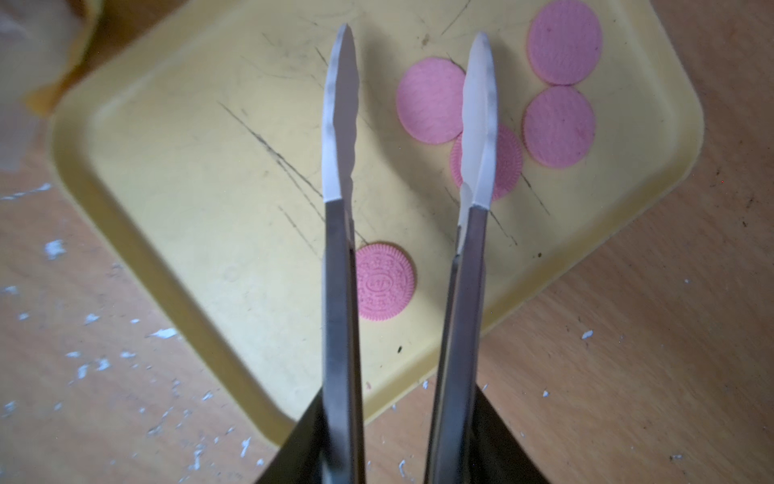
Advance the TCP 200 millimeters along its approach direction: would it remain short of the yellow tray at column 167, row 167? Answer in JSON.
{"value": false}
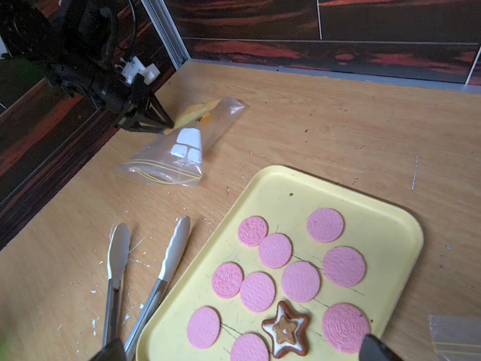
Advance the TCP 100 millimeters along its approach direction: would it remain short of the yellow tray at column 299, row 185? Answer in JSON.
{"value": true}
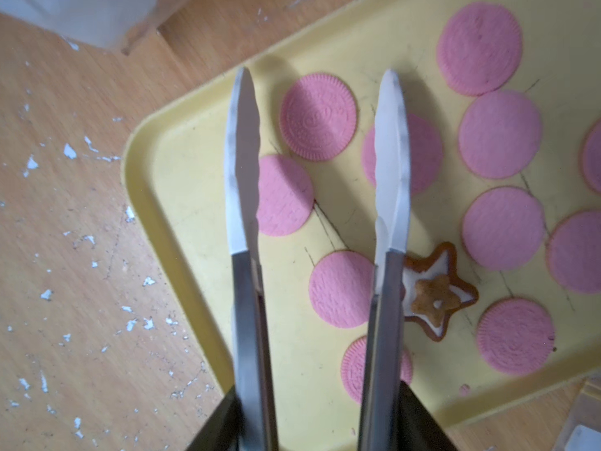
Advance the TCP 39 millimeters along its approach direction: would it remain short of the yellow tray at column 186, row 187? Answer in JSON.
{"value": true}
